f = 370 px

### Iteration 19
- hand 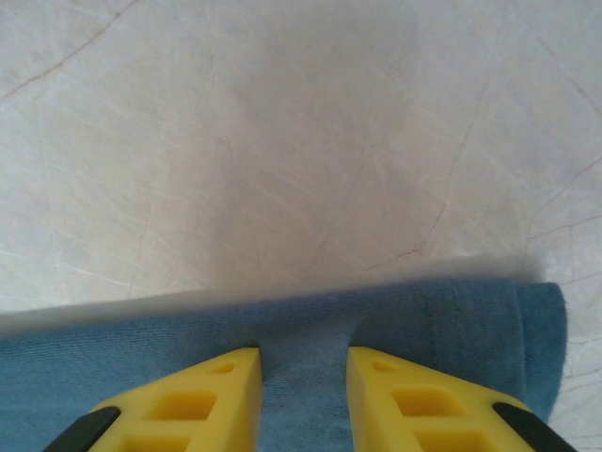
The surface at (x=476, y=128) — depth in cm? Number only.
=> 7.1
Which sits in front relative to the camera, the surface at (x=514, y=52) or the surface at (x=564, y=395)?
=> surface at (x=514, y=52)

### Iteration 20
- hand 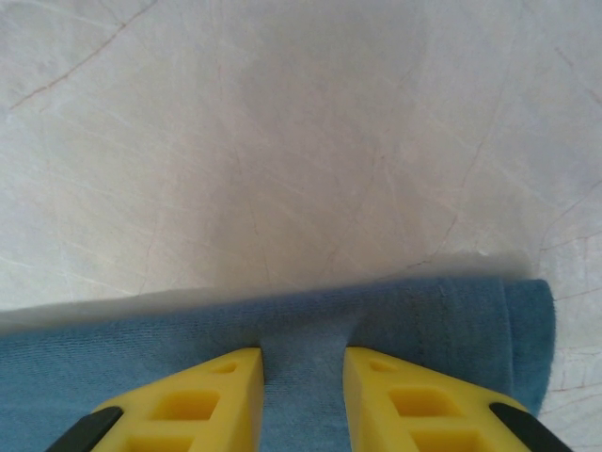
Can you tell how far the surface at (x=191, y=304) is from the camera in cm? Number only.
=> 9.1
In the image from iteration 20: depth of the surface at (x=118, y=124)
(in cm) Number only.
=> 7.5
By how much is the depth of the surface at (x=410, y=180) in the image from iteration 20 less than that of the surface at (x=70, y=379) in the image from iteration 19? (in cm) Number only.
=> 2.1

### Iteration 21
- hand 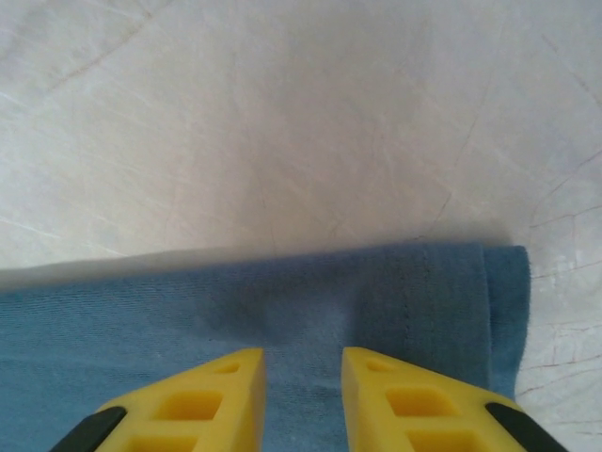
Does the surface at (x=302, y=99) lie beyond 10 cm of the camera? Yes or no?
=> no

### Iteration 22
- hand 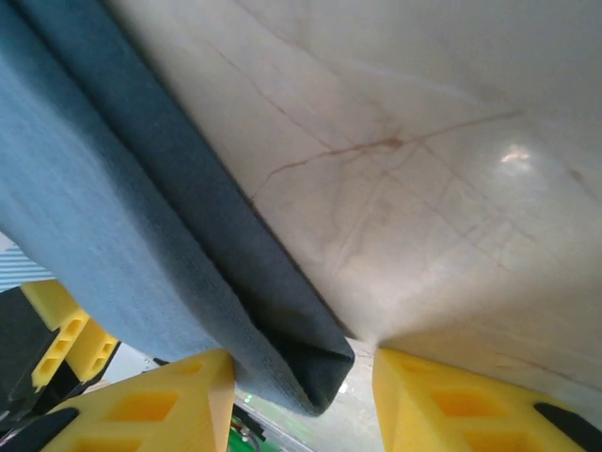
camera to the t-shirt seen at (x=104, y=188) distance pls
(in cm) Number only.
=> 7.2
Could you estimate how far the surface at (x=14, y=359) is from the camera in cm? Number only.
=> 18.9
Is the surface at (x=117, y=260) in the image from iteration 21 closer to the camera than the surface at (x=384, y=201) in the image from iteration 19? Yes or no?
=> no

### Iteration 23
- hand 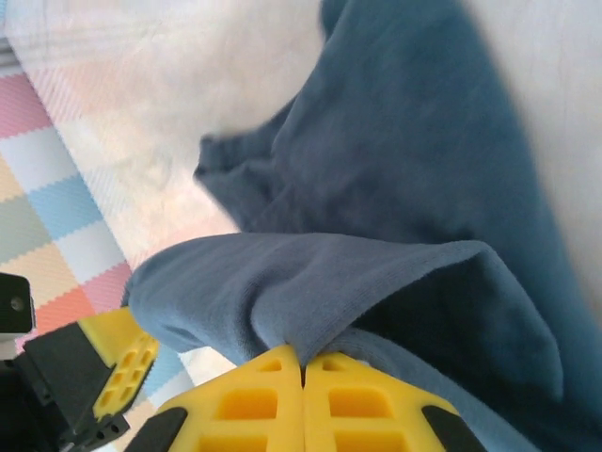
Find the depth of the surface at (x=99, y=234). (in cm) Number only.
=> 66.1
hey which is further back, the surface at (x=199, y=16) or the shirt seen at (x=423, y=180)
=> surface at (x=199, y=16)
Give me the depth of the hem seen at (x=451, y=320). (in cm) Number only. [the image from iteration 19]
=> 8.0
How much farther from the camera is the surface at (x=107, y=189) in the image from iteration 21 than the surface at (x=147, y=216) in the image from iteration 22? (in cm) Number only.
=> 2.5
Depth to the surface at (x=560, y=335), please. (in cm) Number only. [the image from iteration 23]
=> 15.6
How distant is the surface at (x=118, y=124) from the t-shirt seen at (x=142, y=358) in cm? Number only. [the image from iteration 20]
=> 5.6
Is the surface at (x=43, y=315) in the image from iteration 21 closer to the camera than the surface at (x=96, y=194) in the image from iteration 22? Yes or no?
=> no
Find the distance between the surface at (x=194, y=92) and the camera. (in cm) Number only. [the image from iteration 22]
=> 6.0
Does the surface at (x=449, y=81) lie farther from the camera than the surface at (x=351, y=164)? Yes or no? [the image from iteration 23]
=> no
